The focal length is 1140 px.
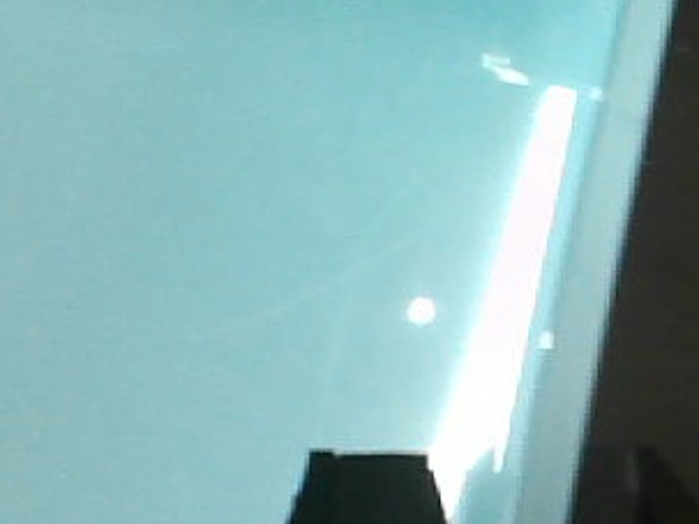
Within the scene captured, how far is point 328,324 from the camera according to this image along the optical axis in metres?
0.20

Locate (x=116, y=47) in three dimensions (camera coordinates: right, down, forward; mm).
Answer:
(-43, -40, 218)

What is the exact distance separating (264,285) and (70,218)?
0.04 meters

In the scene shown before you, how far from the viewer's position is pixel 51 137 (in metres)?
0.21

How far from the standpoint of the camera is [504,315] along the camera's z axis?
0.641 ft

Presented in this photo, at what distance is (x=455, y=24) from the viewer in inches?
8.30

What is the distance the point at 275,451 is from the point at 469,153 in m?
0.06

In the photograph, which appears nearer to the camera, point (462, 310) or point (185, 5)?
point (462, 310)

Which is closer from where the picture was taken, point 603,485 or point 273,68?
point 603,485

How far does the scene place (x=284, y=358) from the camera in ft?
0.66

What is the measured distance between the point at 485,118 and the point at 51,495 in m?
0.10

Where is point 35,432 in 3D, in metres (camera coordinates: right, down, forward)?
(-0.053, 0.029, 0.203)

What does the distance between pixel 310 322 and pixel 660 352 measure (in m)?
0.44

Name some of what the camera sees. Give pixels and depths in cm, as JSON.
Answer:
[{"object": "blue bin", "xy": [84, 160], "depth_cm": 21.3}]

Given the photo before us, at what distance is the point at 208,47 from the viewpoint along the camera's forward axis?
0.22 metres

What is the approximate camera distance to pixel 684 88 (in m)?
0.69

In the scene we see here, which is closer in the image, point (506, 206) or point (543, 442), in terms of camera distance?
point (543, 442)

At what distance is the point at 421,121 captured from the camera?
0.21m
